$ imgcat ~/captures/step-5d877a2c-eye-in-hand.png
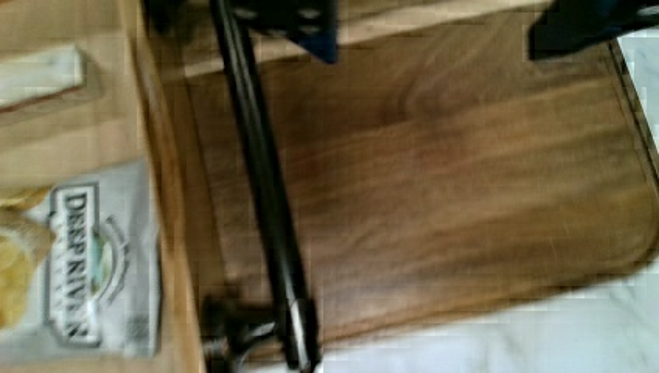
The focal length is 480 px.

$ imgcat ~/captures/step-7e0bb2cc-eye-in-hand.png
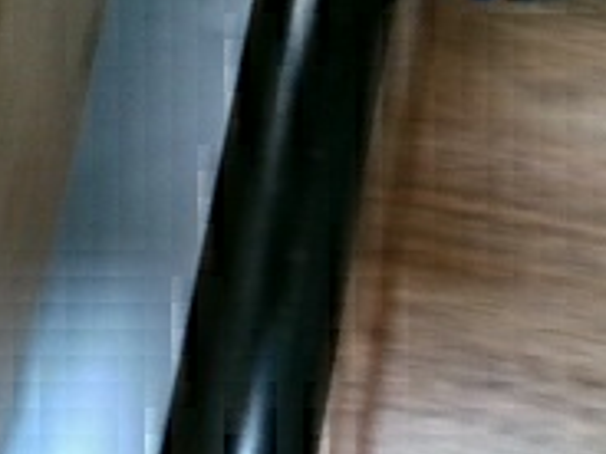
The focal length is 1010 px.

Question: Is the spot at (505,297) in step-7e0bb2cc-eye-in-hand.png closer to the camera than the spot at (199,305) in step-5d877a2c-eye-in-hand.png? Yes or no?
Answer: Yes.

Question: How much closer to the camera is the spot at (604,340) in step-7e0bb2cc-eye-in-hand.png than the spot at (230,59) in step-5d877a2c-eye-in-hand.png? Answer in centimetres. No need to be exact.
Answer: 10 centimeters.

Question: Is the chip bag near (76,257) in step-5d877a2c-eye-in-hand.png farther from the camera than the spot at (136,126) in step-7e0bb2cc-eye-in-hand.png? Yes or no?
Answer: Yes.

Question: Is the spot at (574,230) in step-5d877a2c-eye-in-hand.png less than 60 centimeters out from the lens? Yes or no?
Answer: Yes.

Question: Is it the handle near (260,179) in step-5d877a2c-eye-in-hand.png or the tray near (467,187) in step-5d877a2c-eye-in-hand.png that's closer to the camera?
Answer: The handle.

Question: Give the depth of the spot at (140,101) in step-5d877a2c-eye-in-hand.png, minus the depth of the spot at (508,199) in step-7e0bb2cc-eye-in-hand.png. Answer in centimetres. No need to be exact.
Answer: 6 centimeters.

